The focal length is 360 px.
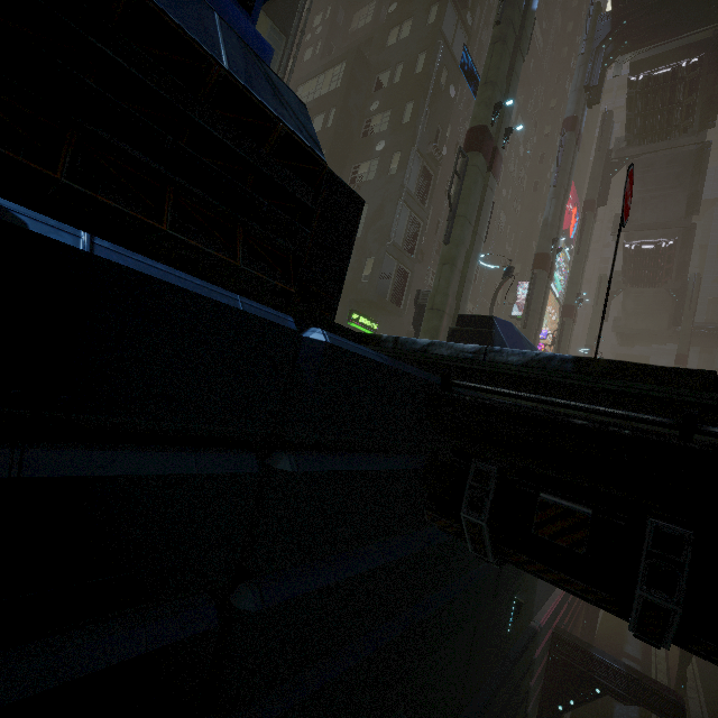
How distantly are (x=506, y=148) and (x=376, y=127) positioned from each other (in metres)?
17.1

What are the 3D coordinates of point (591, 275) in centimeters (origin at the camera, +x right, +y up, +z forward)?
(4393, 1577, 6775)

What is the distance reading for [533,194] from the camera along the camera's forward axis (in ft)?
118

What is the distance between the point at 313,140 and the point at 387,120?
21.0 m

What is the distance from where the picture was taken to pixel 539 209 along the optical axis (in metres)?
35.6

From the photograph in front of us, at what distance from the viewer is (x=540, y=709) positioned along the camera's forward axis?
41.3 feet

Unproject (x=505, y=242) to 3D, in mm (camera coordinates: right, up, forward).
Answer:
(13904, 11027, 34094)

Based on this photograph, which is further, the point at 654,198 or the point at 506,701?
the point at 654,198

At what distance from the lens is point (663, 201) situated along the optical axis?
30531 millimetres

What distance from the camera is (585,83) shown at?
2227 cm

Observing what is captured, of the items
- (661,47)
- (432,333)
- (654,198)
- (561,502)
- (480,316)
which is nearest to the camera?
(561,502)

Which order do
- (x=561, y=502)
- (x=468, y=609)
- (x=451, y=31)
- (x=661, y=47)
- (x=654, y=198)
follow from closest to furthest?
(x=561, y=502) < (x=468, y=609) < (x=451, y=31) < (x=661, y=47) < (x=654, y=198)

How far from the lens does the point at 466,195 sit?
1312 cm

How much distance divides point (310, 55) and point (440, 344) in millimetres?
34188

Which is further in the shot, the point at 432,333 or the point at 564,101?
the point at 564,101

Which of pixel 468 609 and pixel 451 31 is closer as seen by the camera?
pixel 468 609

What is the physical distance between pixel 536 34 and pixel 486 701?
45939 millimetres

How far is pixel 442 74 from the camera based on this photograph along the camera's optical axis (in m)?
20.3

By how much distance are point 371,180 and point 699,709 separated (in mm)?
32557

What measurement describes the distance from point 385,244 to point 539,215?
25687mm

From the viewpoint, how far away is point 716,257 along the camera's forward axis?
48750 mm

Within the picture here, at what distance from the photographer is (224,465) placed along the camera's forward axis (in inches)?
84.4

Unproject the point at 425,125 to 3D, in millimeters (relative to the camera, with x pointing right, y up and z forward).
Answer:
(3658, 12817, 19672)
